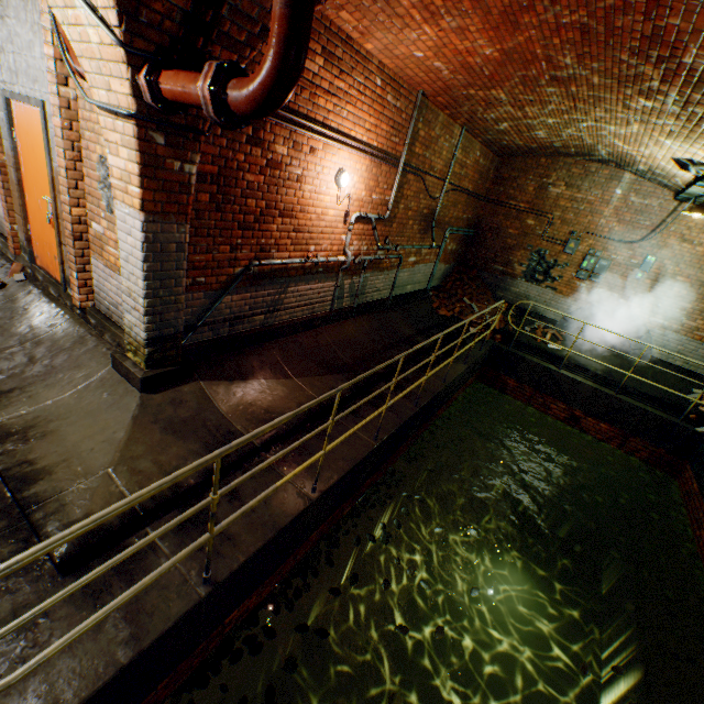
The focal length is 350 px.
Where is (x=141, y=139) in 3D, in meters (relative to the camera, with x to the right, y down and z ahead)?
(-1.68, -1.70, 2.80)

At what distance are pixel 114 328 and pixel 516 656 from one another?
31.5ft

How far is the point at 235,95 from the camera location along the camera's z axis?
2174mm

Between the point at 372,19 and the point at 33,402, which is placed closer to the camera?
the point at 33,402

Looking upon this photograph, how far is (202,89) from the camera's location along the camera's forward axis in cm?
221

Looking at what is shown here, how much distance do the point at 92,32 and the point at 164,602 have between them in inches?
161

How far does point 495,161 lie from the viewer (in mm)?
10188

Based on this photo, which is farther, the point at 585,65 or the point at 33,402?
the point at 585,65

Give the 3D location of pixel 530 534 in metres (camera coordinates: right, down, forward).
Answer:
(4.96, 5.05, 9.77)

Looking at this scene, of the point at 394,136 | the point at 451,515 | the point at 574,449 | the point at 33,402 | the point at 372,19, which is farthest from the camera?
the point at 451,515

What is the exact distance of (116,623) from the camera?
2.34 meters

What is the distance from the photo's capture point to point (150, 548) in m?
2.81

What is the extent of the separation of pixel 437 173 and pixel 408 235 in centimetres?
144

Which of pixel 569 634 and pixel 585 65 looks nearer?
pixel 585 65

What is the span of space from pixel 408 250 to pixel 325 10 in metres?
4.82

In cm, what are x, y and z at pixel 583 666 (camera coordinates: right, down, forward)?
(259, 352, 394)

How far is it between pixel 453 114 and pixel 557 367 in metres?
6.27

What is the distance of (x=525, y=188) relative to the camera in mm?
10094

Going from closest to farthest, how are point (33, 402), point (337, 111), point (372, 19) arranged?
point (33, 402) → point (372, 19) → point (337, 111)

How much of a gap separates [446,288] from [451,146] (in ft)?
13.7

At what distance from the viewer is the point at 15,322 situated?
4.67 metres

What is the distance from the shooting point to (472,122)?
7230 millimetres

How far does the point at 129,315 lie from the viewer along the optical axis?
12.2 ft
